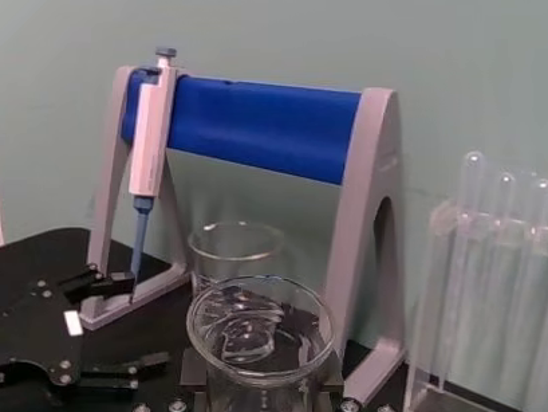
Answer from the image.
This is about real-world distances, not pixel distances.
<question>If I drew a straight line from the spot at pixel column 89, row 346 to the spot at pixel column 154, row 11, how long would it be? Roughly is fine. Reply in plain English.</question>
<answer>Straight line: 380 millimeters.</answer>
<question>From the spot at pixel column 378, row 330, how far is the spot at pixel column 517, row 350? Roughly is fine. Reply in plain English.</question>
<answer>Close to 129 millimeters.</answer>
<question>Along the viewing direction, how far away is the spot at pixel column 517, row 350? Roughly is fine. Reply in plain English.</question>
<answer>459 millimeters from the camera.</answer>
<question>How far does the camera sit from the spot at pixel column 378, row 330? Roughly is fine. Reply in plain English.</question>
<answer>The depth is 539 millimeters.</answer>
